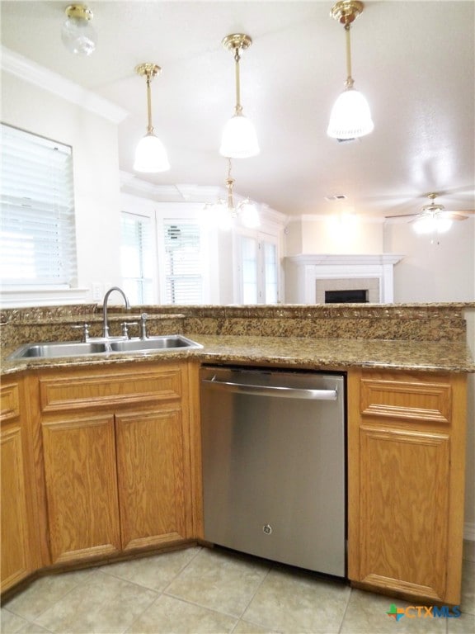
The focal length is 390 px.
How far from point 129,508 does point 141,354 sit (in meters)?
0.66

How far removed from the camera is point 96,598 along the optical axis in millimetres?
1504

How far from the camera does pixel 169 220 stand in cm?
474

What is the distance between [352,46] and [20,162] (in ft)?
6.24

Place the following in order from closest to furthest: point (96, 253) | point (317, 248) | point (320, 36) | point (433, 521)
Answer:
1. point (433, 521)
2. point (320, 36)
3. point (96, 253)
4. point (317, 248)

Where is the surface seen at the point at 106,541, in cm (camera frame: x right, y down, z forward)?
(-55, 95, 165)

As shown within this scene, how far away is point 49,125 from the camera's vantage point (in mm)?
2283

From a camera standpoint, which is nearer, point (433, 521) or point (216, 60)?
point (433, 521)

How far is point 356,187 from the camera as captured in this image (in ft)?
15.8

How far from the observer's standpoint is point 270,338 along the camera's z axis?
6.83 ft

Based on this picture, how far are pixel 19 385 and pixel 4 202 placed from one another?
1.19 metres

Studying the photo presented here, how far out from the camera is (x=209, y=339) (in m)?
2.09

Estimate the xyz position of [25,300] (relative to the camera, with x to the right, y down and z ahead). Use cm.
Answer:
(-119, -9, 218)

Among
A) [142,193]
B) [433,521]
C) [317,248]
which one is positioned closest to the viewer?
[433,521]

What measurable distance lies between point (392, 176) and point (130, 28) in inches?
135

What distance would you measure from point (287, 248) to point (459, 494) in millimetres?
5630

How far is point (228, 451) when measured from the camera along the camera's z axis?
166 cm

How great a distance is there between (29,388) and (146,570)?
0.91m

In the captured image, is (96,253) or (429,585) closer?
(429,585)

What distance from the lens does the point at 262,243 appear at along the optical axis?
5855 mm

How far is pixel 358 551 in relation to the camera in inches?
58.0

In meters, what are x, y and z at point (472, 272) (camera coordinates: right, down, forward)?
(3.90, -0.73, 6.46)

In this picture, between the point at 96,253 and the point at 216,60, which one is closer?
the point at 216,60
